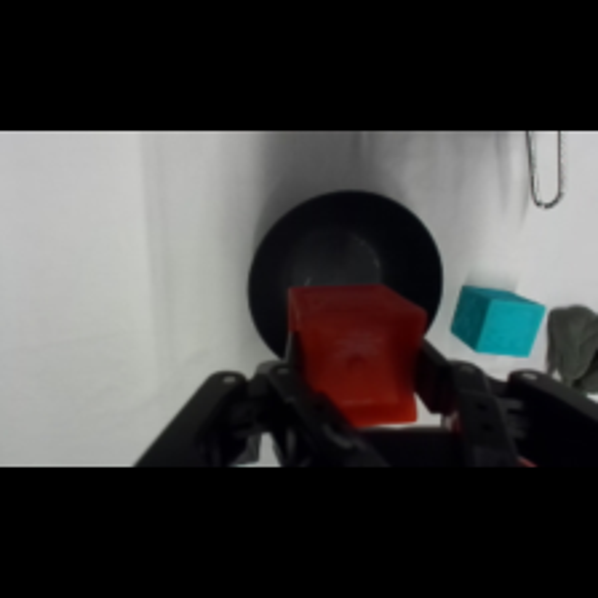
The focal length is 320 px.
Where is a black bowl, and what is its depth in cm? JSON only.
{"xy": [345, 260], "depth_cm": 33.9}
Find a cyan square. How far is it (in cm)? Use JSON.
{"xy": [497, 321], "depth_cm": 31.5}
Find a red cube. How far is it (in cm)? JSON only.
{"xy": [353, 351], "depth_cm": 13.5}
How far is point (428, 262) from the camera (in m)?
0.292
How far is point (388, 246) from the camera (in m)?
0.325
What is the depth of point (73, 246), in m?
0.330
